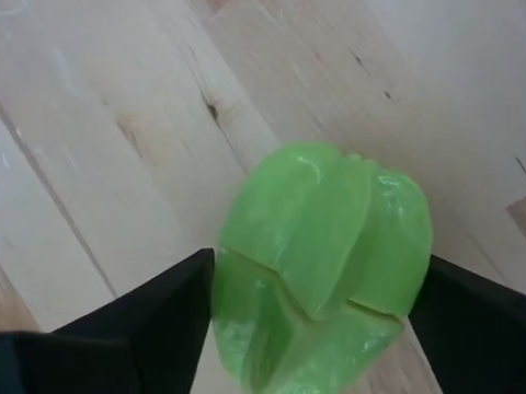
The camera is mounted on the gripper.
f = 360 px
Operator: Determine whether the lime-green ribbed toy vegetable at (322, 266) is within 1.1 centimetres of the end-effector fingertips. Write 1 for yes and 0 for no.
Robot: 0
